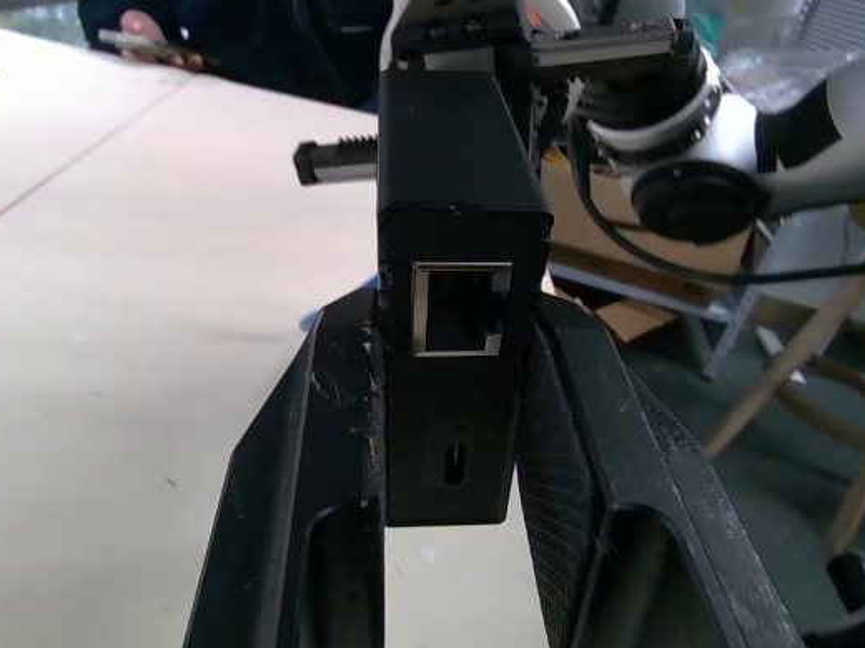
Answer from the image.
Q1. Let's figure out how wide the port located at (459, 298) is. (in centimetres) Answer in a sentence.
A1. The real width of the port located at (459, 298) is roughly 1.2 cm.

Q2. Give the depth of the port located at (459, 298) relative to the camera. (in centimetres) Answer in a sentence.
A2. The port located at (459, 298) is at a depth of 8.4 cm.

